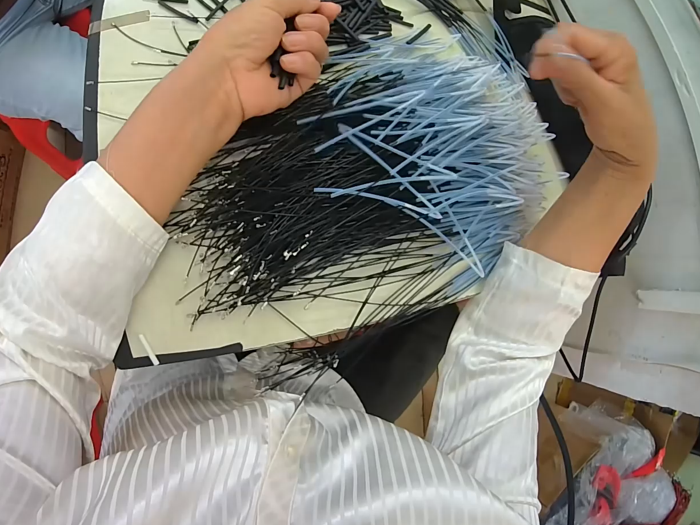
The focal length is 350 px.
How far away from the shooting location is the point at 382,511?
0.180 meters

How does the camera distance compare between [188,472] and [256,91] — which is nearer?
[188,472]

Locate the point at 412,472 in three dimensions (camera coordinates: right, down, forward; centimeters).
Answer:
(4.7, 13.9, 20.1)

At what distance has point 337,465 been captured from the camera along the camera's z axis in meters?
0.218

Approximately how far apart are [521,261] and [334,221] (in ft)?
0.503

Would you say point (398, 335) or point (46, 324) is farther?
point (398, 335)

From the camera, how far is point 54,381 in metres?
0.141

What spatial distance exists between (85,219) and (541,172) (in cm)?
35.4

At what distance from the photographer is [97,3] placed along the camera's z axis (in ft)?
0.632

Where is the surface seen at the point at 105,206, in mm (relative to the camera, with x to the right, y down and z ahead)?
(-133, -31, 156)

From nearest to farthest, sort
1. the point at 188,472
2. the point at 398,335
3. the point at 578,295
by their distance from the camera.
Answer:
the point at 188,472, the point at 578,295, the point at 398,335

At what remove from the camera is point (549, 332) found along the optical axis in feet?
0.820

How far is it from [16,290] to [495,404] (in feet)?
1.125

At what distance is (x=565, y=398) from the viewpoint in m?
1.200

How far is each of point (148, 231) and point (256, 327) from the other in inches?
4.05

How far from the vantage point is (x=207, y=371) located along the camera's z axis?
39.8cm

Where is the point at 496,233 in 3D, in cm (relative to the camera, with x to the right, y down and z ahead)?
(12.9, -2.5, 28.9)

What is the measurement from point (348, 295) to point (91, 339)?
0.182 meters

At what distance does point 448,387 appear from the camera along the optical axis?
0.915 ft

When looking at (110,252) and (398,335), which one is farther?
(398,335)

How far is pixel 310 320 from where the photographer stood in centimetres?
25.3

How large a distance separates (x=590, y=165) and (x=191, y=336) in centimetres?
32.1

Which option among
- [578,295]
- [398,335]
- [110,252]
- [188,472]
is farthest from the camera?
[398,335]
